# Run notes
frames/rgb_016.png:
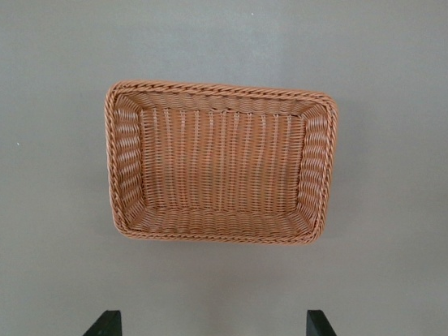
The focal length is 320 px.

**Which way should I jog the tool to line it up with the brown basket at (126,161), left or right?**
left

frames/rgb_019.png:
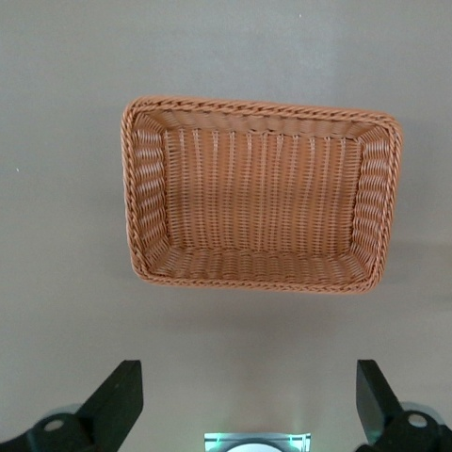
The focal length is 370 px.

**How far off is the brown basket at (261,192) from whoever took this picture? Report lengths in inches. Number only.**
20.5

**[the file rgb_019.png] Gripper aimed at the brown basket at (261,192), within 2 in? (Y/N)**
N

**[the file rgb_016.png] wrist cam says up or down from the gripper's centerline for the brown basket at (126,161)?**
up

